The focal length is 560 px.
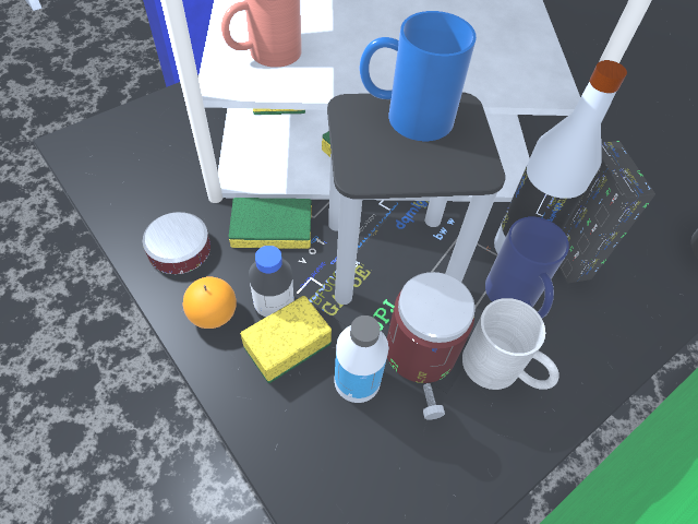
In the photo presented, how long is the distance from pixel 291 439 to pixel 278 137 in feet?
1.57

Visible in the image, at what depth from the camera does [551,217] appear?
0.69 meters

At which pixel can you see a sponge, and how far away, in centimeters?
(286,338), 66.0 centimeters

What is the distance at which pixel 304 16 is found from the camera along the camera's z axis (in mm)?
791

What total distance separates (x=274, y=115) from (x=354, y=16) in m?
0.21

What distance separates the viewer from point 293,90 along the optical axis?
700mm

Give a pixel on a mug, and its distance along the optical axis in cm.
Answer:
[512, 336], 69.3 cm

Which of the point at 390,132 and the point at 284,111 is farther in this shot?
the point at 284,111

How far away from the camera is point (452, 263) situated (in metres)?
0.69

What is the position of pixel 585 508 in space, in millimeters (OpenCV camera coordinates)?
(450, 469, 1064)

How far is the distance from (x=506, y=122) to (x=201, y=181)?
1.673ft

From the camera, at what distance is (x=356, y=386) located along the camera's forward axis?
0.62 m

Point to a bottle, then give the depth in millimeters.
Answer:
(360, 359), 578 millimeters

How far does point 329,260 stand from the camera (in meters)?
0.78

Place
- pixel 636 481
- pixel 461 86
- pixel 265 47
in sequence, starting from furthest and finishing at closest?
pixel 636 481 → pixel 265 47 → pixel 461 86

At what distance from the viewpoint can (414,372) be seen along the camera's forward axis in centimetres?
65.4

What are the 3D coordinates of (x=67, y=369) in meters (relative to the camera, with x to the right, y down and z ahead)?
(-0.793, 0.302, 1.570)

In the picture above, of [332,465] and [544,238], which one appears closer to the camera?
[332,465]

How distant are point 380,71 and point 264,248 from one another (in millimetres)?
285

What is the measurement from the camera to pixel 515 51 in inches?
30.25
